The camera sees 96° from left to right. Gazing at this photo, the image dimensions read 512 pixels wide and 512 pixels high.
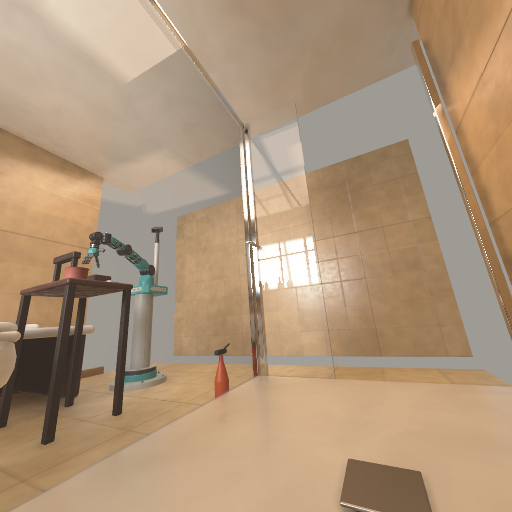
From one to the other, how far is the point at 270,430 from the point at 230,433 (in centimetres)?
13.8

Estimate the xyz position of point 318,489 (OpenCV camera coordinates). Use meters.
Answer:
(0.138, 0.515, 0.505)

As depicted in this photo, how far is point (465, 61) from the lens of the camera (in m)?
1.149

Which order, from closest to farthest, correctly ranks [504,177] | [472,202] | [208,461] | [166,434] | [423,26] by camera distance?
[208,461] → [166,434] → [504,177] → [472,202] → [423,26]

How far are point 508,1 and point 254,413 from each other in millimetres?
1814

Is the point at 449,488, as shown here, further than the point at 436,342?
No

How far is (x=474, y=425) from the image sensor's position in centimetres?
72.4

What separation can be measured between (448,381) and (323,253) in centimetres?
184.1

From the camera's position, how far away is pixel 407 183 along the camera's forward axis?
2.837 meters

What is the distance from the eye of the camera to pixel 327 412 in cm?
89.8

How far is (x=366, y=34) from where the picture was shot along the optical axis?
1.788 metres

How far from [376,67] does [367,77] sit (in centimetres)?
9.4

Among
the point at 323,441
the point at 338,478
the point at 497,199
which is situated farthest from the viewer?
the point at 497,199

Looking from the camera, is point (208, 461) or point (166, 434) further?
point (166, 434)

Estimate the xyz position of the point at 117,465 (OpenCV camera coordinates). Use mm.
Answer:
(-392, 592, 647)

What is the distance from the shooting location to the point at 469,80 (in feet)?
3.767

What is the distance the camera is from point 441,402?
915 millimetres

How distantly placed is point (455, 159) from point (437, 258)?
1.625 m

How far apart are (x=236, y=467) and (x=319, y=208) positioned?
311.5 cm

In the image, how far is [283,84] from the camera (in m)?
2.126

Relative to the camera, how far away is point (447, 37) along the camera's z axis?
1.268 m

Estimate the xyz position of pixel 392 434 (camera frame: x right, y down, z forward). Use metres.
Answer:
(0.421, 0.550, 0.706)

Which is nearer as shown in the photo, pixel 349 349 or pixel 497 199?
pixel 497 199
